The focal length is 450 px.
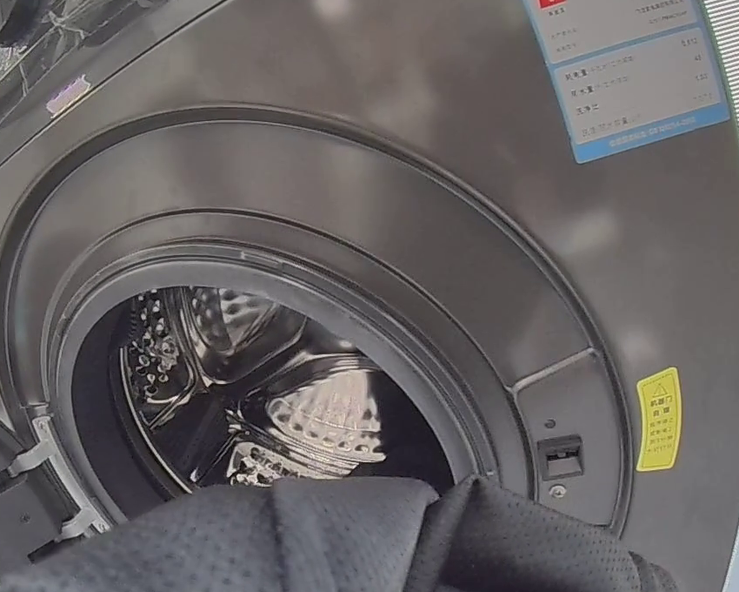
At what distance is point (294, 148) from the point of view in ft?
0.617

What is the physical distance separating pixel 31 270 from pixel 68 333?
0.174 ft

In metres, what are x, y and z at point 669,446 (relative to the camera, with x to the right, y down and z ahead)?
(0.144, 0.069, 0.196)

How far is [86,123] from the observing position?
7.65 inches

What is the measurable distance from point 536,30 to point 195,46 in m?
0.140

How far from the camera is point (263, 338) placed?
576mm

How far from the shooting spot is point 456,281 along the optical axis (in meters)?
0.198

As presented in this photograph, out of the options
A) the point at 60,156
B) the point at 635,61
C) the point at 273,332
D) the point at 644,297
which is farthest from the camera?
the point at 273,332

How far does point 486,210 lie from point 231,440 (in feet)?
1.796

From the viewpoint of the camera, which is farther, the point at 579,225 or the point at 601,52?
the point at 579,225

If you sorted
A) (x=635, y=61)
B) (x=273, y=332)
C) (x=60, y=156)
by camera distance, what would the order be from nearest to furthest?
(x=635, y=61)
(x=60, y=156)
(x=273, y=332)

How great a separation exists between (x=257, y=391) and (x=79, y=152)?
0.459 meters

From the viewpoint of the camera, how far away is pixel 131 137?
19.8cm

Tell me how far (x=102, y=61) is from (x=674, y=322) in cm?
28.5

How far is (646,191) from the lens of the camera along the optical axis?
163mm

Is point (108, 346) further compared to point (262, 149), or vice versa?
point (108, 346)

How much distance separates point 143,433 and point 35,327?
0.157 m

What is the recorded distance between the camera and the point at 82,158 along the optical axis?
0.678ft

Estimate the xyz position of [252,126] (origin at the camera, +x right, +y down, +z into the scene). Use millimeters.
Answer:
(-50, -75, 187)

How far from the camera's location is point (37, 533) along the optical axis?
28.2 centimetres

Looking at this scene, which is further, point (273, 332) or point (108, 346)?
point (273, 332)

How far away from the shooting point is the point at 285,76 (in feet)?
0.564

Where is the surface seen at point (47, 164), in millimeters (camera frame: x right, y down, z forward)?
(-180, -76, 209)
